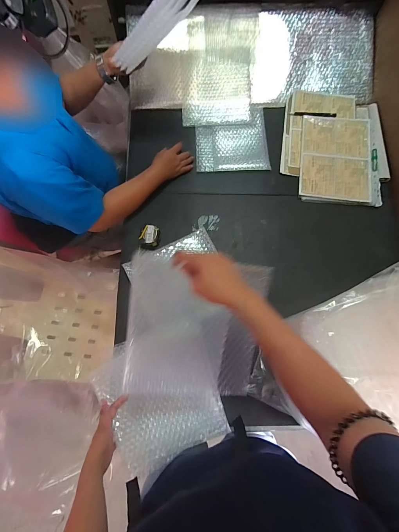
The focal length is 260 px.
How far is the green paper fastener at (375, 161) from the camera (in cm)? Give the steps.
Endpoints: (374, 148), (375, 171)
Real span ≈ 7.2 cm
Span in pixels = √((375 − 374)² + (171 − 148)²) = 23 px
Depth = focal length × real span / span in pixels = 260 × 7.2 / 23 = 81.4 cm
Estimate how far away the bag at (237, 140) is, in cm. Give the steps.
Endpoints: (195, 140), (266, 140)
Real span ≈ 23.1 cm
Span in pixels = 266 − 195 = 71 px
Depth = focal length × real span / span in pixels = 260 × 23.1 / 71 = 84.6 cm
